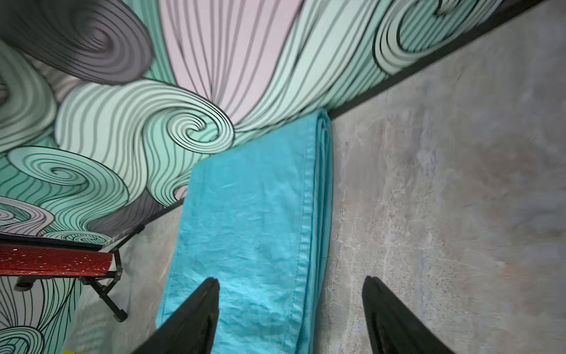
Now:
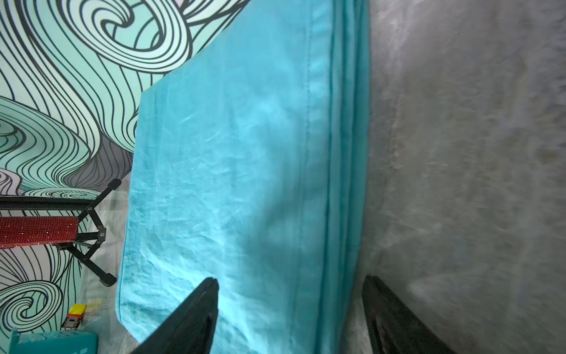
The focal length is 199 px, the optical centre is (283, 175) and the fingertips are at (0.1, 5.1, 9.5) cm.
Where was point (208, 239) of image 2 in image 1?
[243, 258]
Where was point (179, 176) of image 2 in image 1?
[220, 221]
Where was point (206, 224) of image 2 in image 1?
[241, 250]
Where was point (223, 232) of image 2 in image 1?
[255, 252]
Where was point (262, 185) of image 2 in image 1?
[279, 225]
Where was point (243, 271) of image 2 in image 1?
[266, 272]
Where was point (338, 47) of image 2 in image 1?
[317, 166]
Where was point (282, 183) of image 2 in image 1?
[290, 224]
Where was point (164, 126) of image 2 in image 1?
[209, 188]
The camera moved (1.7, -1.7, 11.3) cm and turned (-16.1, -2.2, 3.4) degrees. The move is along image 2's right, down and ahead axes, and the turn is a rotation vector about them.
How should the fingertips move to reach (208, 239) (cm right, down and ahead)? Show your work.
Same point in image 1: (243, 258)
Lens distortion: small
Without the rotation = (243, 258) rotated by (16.1, 2.2, -3.4) degrees = (257, 199)
Parallax in x = 257 − 208 = 49 px
Pixels from centre = 257 − 283 = -26 px
Depth = (focal length × move right − pixels from centre × move ahead) ÷ parallax = (199 × 1.7 − (-26) × 11.3) ÷ 49 = (338.3 − (-293.8)) ÷ 49 = 632.1 ÷ 49 = 12.9 cm
Right of the camera ≈ -4.9 cm
Down from the camera ≈ 3.8 cm
Offset = (right, down, depth) − fingertips = (-4.9, 3.8, 12.9) − (0.1, 5.1, 9.5) = (-5.0, -1.3, 3.4) cm
Would closing now pinch that exact spot? no
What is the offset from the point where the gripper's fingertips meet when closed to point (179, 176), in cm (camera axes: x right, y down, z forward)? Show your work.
Same point in image 1: (220, 221)
Lens distortion: small
Without the rotation = (220, 221) rotated by (16.1, 2.2, -3.4) degrees = (231, 167)
Parallax in x = 231 − 179 = 52 px
Pixels from centre = 231 − 283 = -52 px
Depth = (focal length × move right − pixels from centre × move ahead) ÷ parallax = (199 × 1.7 − (-52) × 11.3) ÷ 52 = (338.3 − (-587.6)) ÷ 52 = 925.9 ÷ 52 = 17.8 cm
Right of the camera = (x − centre x) × depth ÷ focal length = (179 − 283) × 17.8 ÷ 199 = -9.3 cm
Down from the camera = (y − centre y) × depth ÷ focal length = (176 − 175) × 17.8 ÷ 199 = 0.1 cm
Offset = (right, down, depth) − fingertips = (-9.3, 0.1, 17.8) − (0.1, 5.1, 9.5) = (-9.4, -5.0, 8.3) cm
Would closing now pinch that exact spot? no
